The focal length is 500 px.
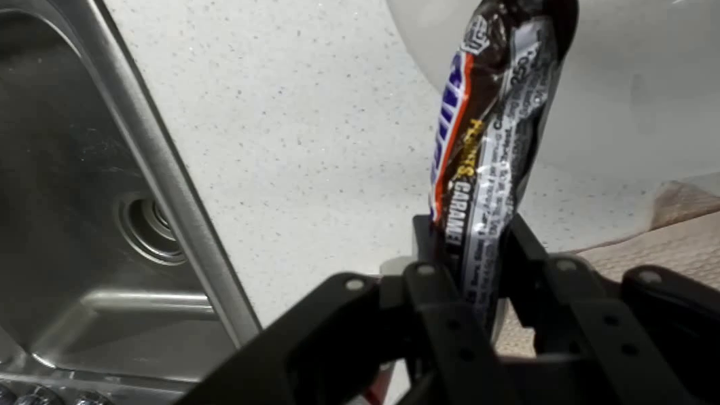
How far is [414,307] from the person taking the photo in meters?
0.111

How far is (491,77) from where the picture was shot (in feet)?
0.432

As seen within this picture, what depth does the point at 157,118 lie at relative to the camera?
0.378 meters

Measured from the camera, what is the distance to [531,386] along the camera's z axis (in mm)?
90

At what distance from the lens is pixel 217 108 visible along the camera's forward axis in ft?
1.185

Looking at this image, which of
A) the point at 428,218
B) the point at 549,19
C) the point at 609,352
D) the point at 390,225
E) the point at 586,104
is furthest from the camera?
the point at 390,225

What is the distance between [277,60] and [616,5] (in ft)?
0.655

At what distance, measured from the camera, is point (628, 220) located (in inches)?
11.93

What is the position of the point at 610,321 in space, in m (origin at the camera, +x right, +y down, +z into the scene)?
(0.050, 0.024, 0.098)

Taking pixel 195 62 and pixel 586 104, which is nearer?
pixel 586 104

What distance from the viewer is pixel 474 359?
0.089 m

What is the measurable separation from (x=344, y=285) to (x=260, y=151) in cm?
26.4

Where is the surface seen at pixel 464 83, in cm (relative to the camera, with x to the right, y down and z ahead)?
(2.9, -3.2, 13.5)

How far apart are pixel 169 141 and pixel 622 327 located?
35.9 cm

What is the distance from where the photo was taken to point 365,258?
39.3 cm

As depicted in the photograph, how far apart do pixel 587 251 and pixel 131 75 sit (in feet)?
1.111

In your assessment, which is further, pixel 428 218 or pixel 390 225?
pixel 390 225

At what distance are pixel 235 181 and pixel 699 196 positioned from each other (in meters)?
0.313

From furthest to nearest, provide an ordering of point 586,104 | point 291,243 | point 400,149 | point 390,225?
point 291,243 → point 390,225 → point 400,149 → point 586,104

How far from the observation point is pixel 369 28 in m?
0.296

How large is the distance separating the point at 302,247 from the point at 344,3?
0.194 metres

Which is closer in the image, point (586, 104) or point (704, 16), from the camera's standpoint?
point (704, 16)

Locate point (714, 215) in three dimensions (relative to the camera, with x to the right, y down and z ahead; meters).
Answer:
(0.205, 0.008, 0.282)
